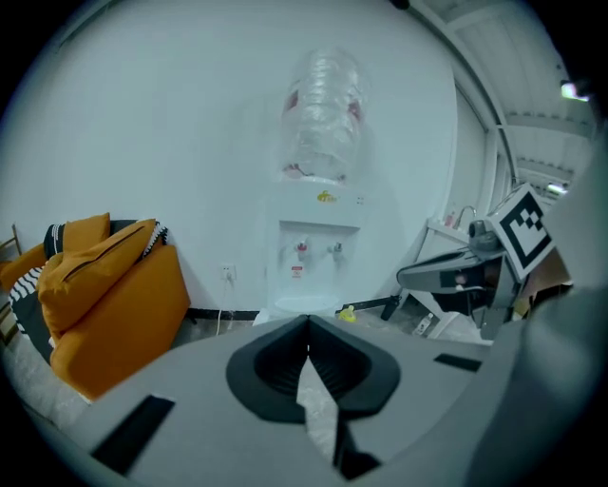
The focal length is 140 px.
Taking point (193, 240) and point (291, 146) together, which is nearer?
point (291, 146)

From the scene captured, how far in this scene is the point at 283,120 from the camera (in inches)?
14.27

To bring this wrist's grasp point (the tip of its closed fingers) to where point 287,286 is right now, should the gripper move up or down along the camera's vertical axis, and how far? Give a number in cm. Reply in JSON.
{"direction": "down", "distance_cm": 9.4}

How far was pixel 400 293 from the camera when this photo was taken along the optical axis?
1.110 metres

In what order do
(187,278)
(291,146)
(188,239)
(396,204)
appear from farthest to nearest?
(396,204)
(187,278)
(188,239)
(291,146)

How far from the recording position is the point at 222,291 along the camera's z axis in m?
0.724

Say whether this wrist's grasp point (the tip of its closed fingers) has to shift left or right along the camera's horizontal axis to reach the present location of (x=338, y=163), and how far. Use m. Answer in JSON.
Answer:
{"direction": "right", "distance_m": 0.094}

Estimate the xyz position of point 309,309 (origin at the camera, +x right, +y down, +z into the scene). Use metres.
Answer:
(0.015, 0.224, 0.462)

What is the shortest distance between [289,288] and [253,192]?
16.59 inches

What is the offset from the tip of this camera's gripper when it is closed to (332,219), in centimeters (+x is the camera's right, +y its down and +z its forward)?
(6.6, -12.0, 27.1)

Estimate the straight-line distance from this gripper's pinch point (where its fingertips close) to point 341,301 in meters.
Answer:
0.474

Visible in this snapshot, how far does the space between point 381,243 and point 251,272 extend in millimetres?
788

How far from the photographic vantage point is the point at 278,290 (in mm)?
466

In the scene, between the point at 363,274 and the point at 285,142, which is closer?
the point at 285,142

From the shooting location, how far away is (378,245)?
841mm

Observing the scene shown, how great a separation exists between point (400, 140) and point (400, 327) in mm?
1287

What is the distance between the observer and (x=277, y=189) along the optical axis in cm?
32.7

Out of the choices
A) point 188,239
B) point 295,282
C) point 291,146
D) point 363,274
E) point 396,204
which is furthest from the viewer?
point 363,274

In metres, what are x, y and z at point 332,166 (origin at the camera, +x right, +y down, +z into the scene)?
(0.082, -0.232, 0.397)

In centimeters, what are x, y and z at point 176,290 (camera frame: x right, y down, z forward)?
(-64.5, 23.5, 55.8)

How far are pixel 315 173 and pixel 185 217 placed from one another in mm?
599

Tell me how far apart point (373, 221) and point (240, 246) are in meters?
0.723

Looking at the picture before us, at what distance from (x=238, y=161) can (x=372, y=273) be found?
3.304 feet

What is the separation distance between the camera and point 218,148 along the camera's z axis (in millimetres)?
472

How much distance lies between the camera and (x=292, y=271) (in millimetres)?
460

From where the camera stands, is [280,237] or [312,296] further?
[312,296]

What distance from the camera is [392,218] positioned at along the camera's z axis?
0.788 meters
